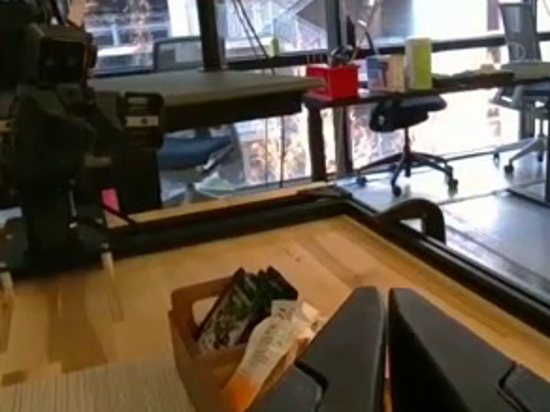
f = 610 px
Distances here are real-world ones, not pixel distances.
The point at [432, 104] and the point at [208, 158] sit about 4 ft from each other.
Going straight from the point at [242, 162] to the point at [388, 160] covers 3 ft.
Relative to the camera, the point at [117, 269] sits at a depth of 2 ft.
